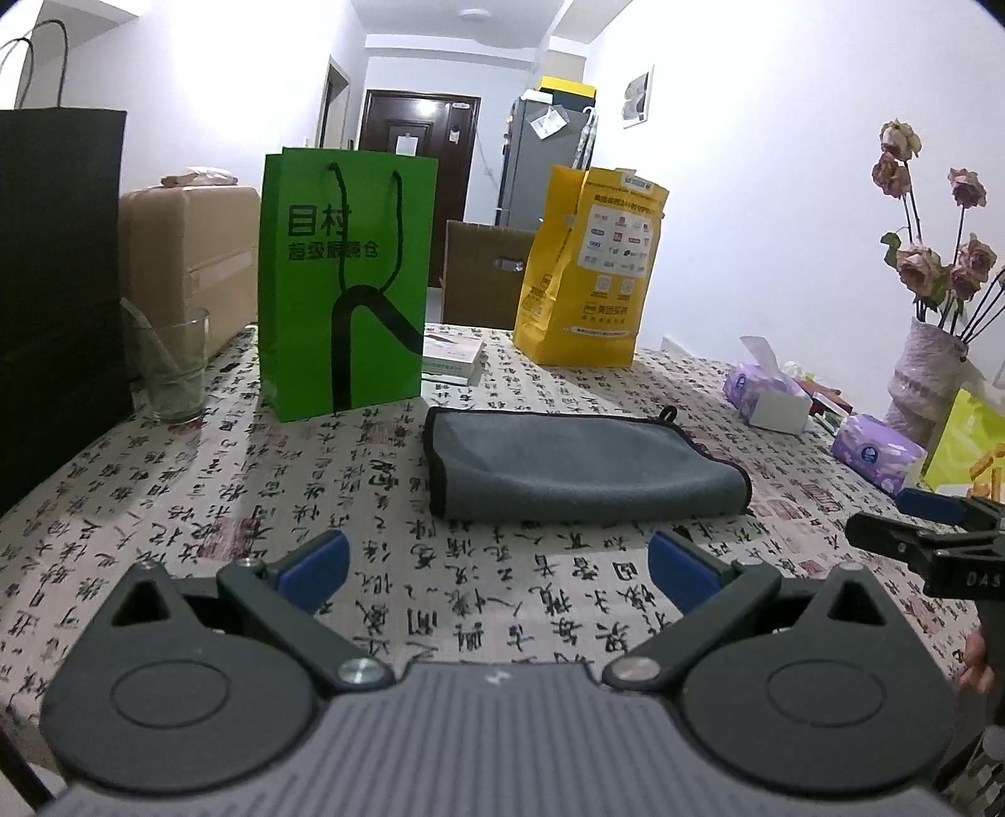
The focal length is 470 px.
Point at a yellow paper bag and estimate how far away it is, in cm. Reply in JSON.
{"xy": [598, 236], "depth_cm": 61.7}
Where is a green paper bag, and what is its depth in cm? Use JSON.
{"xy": [347, 219], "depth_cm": 40.4}
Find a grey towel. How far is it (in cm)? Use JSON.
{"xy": [584, 455], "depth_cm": 44.1}
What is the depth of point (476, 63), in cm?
375.4
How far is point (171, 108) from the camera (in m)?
1.881
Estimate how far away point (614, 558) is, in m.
0.334
